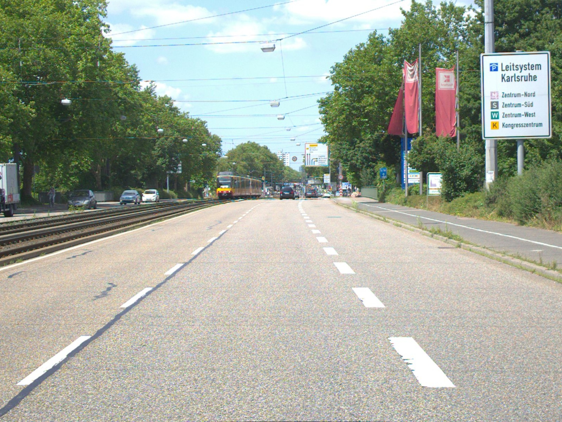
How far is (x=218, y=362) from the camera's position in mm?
10067

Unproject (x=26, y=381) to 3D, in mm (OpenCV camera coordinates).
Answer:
(-1918, 1277, 9105)

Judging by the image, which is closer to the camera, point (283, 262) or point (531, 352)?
point (531, 352)

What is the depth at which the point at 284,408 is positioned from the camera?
8.02m

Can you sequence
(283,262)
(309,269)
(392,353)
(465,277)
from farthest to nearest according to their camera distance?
(283,262)
(309,269)
(465,277)
(392,353)

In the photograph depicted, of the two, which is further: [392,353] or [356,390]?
[392,353]

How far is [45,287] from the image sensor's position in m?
17.1

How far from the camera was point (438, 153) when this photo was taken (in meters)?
67.5

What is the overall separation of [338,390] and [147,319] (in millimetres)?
4815

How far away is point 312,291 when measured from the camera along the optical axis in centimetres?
1656

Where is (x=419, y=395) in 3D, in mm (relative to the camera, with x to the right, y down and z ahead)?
(984, 1295, 8531)

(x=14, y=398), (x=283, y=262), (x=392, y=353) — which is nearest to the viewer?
(x=14, y=398)

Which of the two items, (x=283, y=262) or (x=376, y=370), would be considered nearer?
(x=376, y=370)

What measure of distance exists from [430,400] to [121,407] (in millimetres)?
2129

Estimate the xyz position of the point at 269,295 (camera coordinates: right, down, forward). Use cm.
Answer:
(-16, 112, 1613)

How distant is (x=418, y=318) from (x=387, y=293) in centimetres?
315

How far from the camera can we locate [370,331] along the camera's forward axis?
40.1 feet

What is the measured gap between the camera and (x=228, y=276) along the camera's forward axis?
62.2 feet

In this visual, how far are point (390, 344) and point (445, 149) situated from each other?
56.9m

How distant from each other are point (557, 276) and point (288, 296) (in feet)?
19.2

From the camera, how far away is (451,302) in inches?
599

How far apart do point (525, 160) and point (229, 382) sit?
4174cm

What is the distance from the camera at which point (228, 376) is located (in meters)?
9.36
